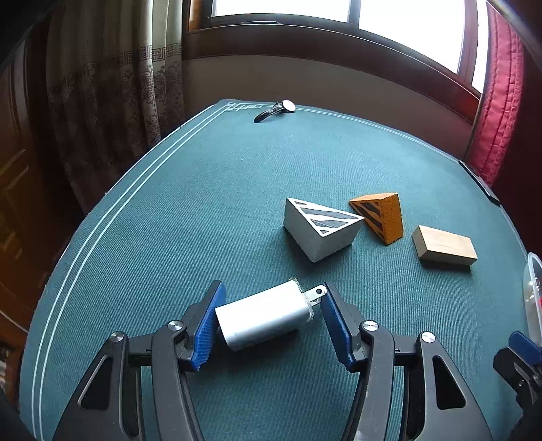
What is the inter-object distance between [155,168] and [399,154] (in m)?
0.380

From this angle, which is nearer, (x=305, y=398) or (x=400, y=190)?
(x=305, y=398)

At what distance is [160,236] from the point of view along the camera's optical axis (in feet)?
0.512

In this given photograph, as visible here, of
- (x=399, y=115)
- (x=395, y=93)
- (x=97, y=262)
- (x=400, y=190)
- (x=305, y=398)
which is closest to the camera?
(x=305, y=398)

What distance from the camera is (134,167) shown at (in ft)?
0.737

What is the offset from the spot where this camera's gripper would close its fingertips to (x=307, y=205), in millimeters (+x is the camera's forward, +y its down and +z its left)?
(14, -52, -25)

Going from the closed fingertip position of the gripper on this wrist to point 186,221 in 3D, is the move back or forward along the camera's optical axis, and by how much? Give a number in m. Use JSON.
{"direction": "forward", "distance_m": 0.038}

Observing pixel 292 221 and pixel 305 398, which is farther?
pixel 292 221

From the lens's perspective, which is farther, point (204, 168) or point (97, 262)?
point (204, 168)

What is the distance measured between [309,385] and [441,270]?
0.159 meters

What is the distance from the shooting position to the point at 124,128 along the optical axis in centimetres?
53.4

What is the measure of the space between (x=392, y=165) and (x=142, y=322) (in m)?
0.348

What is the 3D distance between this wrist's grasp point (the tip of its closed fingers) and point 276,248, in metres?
0.033

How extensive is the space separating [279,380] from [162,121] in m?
0.771

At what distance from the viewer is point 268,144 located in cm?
26.9

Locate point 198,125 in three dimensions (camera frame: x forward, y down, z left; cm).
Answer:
(31.7, -18.3, 12.8)

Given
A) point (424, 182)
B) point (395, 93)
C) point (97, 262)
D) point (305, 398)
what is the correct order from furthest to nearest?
point (395, 93) > point (424, 182) > point (97, 262) > point (305, 398)

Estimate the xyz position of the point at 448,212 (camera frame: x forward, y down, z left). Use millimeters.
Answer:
(209, -24, -240)

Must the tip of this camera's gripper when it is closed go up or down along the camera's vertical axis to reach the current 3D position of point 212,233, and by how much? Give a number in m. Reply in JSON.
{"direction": "up", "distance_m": 0.032}

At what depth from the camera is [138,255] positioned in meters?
0.141

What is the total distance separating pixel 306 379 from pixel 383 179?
9.41 inches

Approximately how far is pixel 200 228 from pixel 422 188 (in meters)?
0.287

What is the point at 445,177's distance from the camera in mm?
279

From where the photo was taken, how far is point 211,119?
33.6 centimetres

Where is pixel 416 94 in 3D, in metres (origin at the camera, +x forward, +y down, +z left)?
(0.435, -0.429, -0.456)

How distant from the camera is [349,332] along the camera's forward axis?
0.242 ft

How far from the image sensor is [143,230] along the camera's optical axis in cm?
15.8
